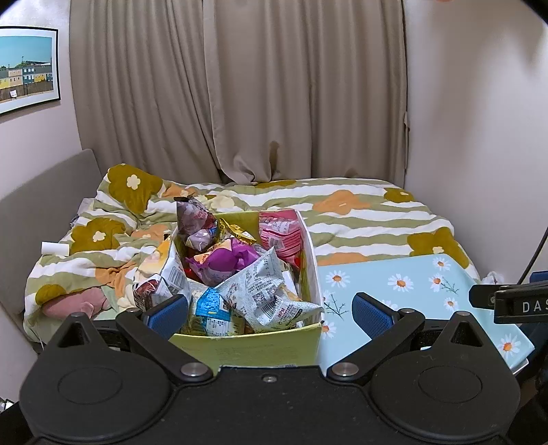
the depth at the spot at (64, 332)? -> 6.8 centimeters.
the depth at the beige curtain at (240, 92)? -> 122.6 centimeters.
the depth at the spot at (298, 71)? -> 120.0 centimeters.
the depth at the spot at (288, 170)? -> 150.1 centimeters.
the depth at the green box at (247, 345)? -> 27.8 centimeters.
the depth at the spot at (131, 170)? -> 112.1 centimeters.
